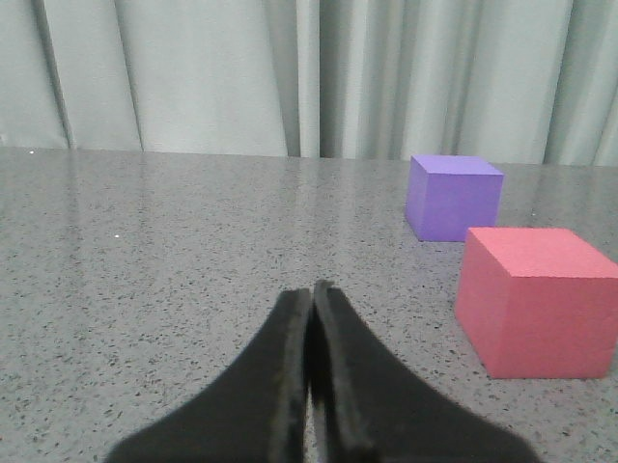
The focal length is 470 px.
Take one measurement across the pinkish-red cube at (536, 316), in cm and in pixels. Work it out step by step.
True size ≈ 8.1 cm
Edges: (536, 229), (536, 377)
Size in pixels = 377 - 229 = 148 px
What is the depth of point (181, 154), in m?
0.644
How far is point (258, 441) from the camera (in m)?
0.054
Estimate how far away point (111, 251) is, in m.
0.365
